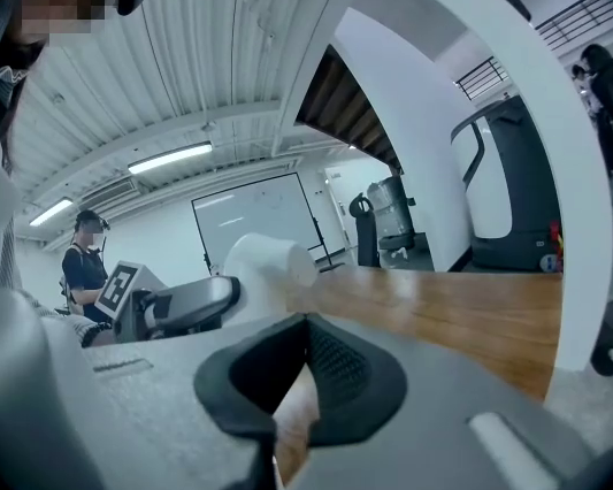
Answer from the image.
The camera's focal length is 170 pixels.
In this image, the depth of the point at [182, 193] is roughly 2.86 m.
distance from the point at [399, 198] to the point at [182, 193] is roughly 3.79 m
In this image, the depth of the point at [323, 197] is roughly 3.76 m.
